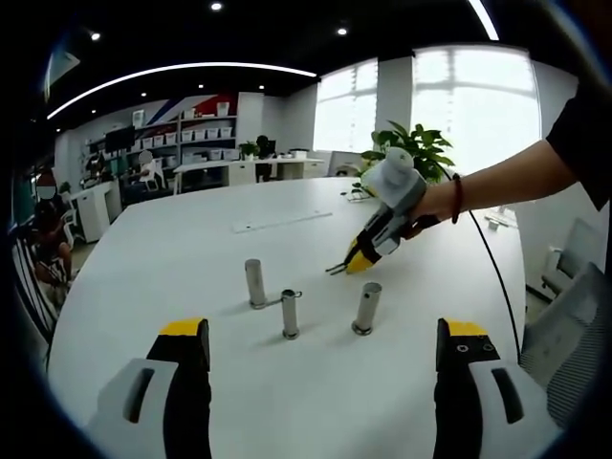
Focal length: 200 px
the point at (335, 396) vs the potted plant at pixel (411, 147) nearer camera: the point at (335, 396)
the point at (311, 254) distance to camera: 38.2 centimetres
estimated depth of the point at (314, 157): 432.8 centimetres
